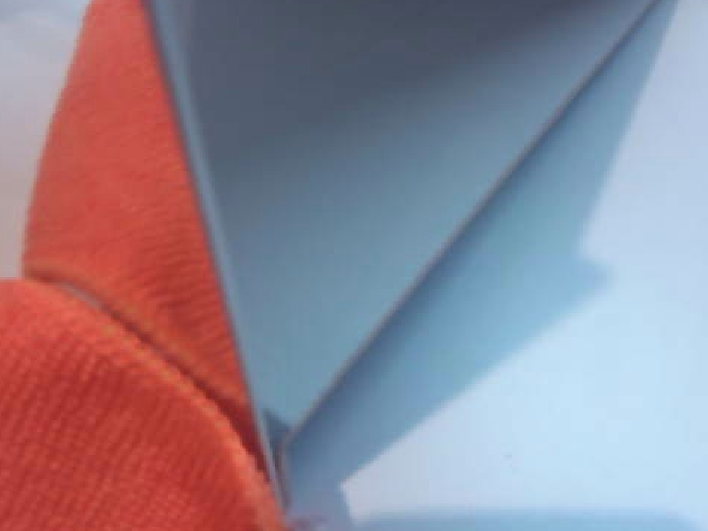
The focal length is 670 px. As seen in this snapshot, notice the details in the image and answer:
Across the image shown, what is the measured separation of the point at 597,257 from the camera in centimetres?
16.2

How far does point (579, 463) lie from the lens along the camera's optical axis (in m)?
0.136

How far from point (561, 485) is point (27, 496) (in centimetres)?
9.7

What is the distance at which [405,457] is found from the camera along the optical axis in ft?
0.451

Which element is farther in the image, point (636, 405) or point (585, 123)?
point (585, 123)

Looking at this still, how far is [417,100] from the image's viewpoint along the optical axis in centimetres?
16.6

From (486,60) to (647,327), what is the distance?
0.259 ft

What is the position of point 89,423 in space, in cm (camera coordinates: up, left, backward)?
(-2.5, 4.1, -10.4)

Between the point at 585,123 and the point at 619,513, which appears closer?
the point at 619,513

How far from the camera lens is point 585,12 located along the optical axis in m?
0.194

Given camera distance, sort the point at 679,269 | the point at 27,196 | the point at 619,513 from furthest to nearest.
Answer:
the point at 27,196
the point at 679,269
the point at 619,513

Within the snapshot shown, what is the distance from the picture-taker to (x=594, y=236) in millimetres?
165

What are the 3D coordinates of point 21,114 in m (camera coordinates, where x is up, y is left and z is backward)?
(0.044, 0.098, -0.199)

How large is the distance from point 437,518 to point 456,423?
2.0 centimetres

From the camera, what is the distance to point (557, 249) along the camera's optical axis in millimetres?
163

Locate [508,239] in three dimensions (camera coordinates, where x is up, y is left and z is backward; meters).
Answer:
(0.006, -0.038, -0.165)

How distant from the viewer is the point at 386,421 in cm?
14.2

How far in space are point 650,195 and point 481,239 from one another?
44 mm

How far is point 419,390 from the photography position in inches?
5.71

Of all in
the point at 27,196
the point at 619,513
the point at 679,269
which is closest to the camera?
the point at 619,513

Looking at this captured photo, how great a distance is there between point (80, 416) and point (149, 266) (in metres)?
0.026

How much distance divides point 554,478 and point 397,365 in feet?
0.129

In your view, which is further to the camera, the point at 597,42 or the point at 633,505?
the point at 597,42
